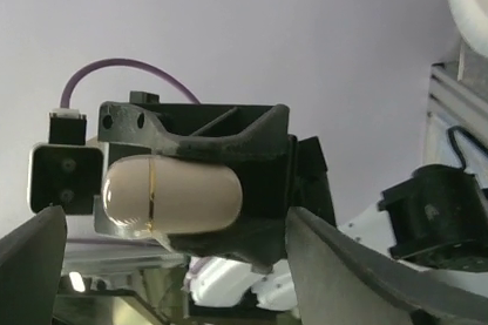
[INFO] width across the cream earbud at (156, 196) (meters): 0.022
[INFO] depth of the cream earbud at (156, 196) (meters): 0.132
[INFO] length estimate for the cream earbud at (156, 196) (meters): 0.042
